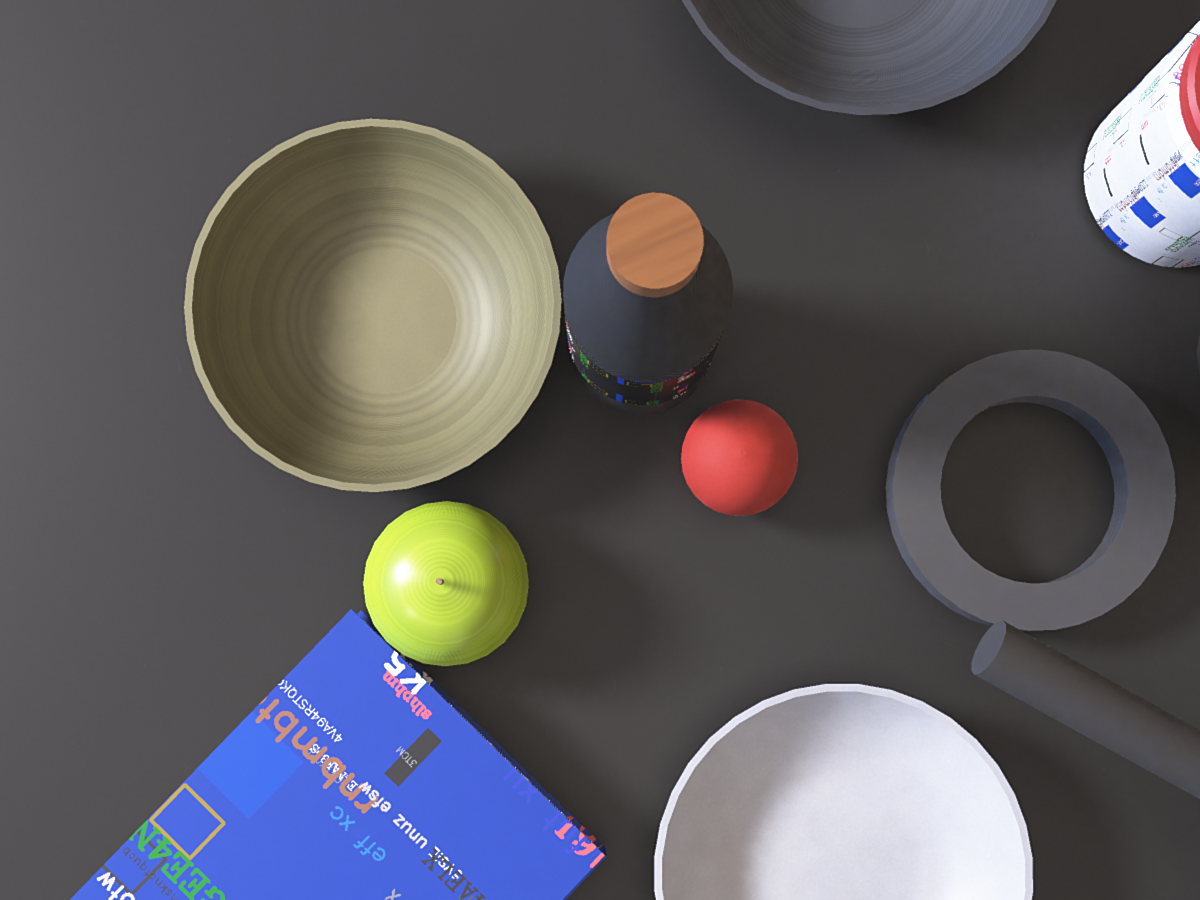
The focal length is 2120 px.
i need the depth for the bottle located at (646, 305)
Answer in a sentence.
The scene depth at the bottle located at (646, 305) is 68.7 centimeters.
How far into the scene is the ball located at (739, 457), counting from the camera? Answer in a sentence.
The scene depth at the ball located at (739, 457) is 83.3 centimeters.
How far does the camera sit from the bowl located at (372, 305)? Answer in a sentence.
The scene depth at the bowl located at (372, 305) is 88.2 centimeters.
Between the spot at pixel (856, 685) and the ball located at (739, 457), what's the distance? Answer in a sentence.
Going straight from the spot at pixel (856, 685) to the ball located at (739, 457) covers 10.2 centimeters.
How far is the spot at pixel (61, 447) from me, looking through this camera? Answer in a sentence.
From where the picture was taken, the spot at pixel (61, 447) is about 88.1 centimeters away.
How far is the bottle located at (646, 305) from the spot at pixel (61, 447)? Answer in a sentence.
The vector from the bottle located at (646, 305) to the spot at pixel (61, 447) has a length of 31.1 centimeters.
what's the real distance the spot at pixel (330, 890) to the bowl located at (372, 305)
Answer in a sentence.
The bowl located at (372, 305) lies at a distance from the spot at pixel (330, 890) of about 23.8 centimeters.
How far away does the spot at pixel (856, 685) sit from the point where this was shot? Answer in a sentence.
From the lens, the spot at pixel (856, 685) is about 84.0 centimeters away.
